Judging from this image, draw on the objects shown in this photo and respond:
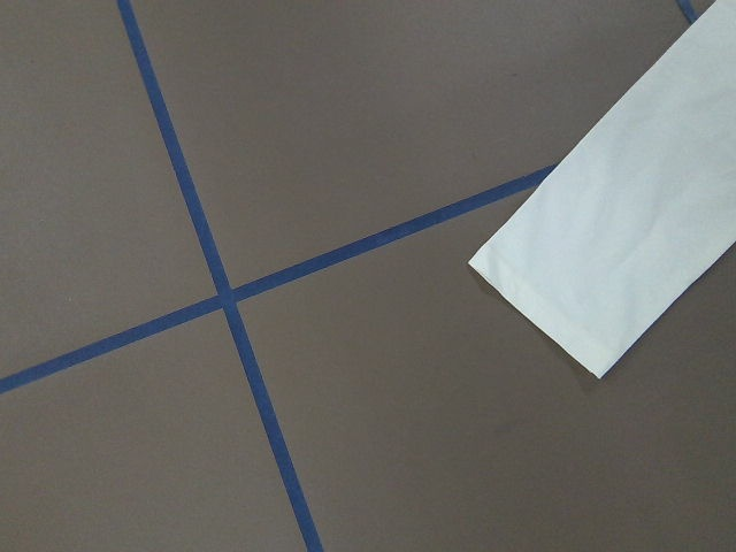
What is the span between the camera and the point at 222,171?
395 mm

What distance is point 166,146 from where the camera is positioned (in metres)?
0.398

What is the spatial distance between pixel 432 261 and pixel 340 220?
0.239 feet

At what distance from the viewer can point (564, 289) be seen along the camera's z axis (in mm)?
373

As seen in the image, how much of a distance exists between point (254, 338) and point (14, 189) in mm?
215

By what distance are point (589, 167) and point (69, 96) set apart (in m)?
0.391

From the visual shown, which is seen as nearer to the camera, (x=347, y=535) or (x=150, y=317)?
(x=347, y=535)

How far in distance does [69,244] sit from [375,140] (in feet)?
0.777

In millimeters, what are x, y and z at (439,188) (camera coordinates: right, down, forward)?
(52, -66, 389)

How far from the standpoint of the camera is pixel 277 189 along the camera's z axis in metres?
0.392

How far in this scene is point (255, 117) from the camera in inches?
15.73

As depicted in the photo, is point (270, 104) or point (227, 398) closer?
point (227, 398)

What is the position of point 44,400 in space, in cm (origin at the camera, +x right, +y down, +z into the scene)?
(-22.9, 8.6, 37.7)

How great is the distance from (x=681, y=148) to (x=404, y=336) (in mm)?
242

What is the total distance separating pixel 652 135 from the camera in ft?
1.270

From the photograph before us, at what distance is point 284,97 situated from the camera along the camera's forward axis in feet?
1.315

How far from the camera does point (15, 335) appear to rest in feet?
1.260

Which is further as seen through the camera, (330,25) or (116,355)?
(330,25)

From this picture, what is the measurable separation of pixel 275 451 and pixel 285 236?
0.495 feet

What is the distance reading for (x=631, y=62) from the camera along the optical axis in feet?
1.308

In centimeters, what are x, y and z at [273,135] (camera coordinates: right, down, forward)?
(-7.1, -10.7, 39.7)
